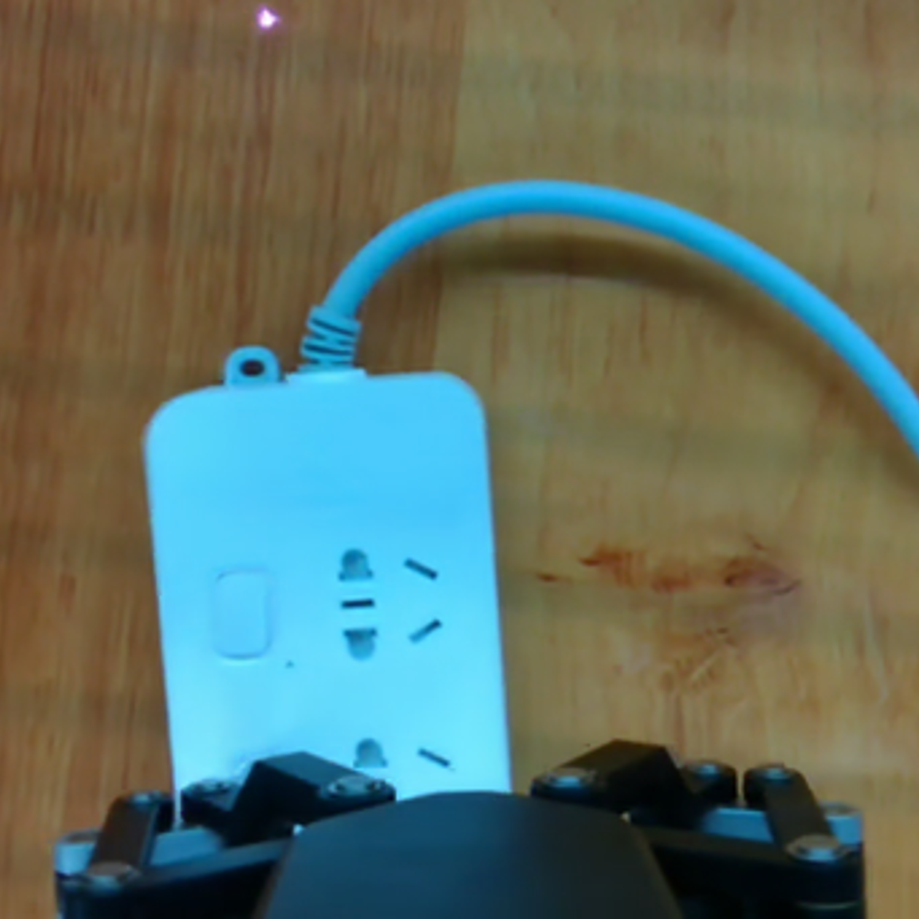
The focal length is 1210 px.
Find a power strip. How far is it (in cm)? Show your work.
Location: (319, 470)
Edges: (158, 585), (494, 561)
Size in the image = √((494 − 158)² + (585 − 561)²) = 337 px
Physical size ≈ 7.4 cm
Distance from the camera = focal length × physical size ÷ size in the image = 1210 × 7.4 ÷ 337 = 26.6 cm
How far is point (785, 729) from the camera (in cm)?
29.7
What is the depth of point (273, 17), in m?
0.284
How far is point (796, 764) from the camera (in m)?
0.298
